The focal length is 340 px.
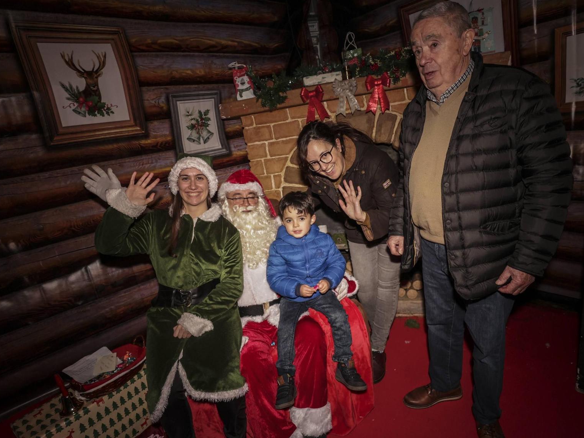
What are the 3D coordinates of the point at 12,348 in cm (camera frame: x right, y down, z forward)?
(-246, 114, 302)

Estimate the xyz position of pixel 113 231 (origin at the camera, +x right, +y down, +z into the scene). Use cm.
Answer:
(-127, 9, 243)

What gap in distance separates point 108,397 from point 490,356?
106 inches

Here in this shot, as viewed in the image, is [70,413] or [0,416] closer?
[70,413]

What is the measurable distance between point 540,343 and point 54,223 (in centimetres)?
461

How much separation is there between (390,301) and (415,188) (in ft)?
4.13

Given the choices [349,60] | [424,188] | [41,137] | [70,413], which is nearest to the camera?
[424,188]

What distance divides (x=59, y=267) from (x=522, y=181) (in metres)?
3.72

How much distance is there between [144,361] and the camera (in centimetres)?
282

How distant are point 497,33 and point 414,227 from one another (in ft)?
7.47

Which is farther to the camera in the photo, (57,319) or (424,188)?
(57,319)

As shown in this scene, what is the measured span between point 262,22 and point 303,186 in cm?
209

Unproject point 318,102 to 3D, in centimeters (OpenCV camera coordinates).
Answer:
(29, -126, 368)

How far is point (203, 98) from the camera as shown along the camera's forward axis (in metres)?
3.82

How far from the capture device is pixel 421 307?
376 cm

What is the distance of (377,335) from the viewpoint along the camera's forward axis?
3.07 metres

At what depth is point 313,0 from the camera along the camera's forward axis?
157 inches

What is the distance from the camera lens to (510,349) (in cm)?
312

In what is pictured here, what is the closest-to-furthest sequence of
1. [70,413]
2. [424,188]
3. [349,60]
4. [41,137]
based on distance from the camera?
1. [424,188]
2. [70,413]
3. [41,137]
4. [349,60]

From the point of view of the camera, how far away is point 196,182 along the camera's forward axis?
2.62 metres

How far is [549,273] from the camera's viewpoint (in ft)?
11.6

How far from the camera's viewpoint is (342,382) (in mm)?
2399

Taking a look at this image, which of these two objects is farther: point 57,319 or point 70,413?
point 57,319
